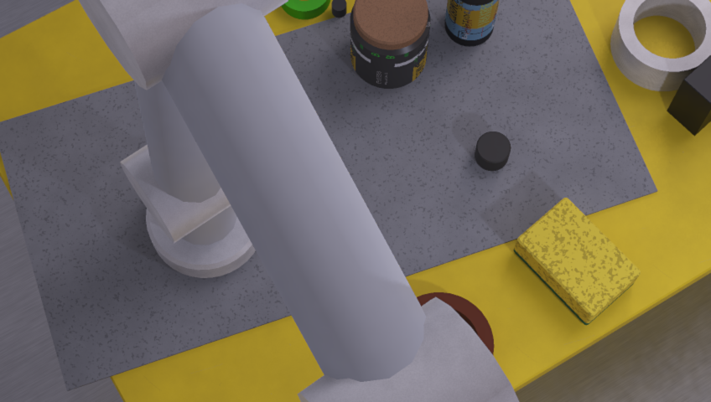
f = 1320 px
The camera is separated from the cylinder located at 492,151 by 134 cm.
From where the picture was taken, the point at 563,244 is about 129 cm away.
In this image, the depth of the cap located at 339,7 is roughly 141 cm.
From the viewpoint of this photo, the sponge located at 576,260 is 129 cm away.
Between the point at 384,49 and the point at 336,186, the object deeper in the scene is the point at 384,49.
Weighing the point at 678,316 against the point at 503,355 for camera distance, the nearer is the point at 503,355.
